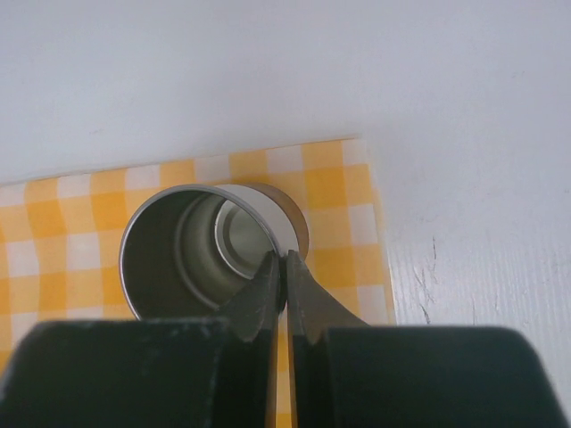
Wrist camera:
ok so point [405, 353] and point [109, 43], which one is further away from the camera in this shot
=> point [109, 43]
Given 52 cm, is point [36, 152] nearer the camera than that? True or false?
=> True.
What's the depth of point [552, 75] in this frame in cm? Leave out the unit.
=> 22.0
is point [378, 308] closer than 13 cm to the camera
True or false?
=> False.
Compute the depth of point [187, 142] in camera coordinates. Answer in cm. Leave out the unit.
=> 24.4
